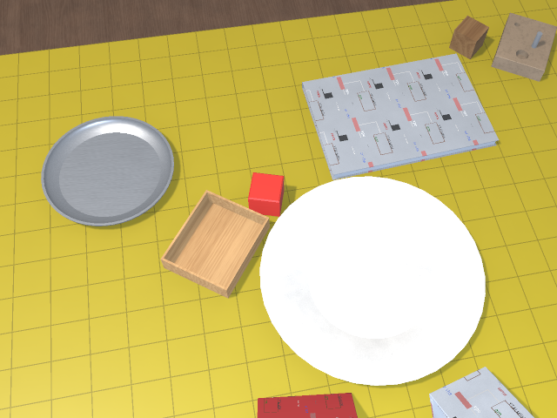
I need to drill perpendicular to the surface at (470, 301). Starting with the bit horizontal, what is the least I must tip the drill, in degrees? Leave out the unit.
77

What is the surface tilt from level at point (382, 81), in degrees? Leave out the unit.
0

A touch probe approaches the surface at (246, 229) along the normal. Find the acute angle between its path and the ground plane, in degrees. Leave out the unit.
90

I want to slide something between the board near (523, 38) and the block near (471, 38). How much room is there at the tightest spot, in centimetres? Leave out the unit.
2

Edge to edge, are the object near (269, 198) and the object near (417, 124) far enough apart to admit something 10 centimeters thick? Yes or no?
no

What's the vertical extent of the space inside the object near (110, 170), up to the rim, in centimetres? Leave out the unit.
1

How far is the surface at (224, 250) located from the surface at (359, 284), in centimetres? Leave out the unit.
14

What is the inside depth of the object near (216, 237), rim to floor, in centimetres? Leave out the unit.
2

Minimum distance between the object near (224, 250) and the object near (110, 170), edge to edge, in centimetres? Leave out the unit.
4

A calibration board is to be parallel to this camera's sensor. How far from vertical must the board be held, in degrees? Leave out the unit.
61

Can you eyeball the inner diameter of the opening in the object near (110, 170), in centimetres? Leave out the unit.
13

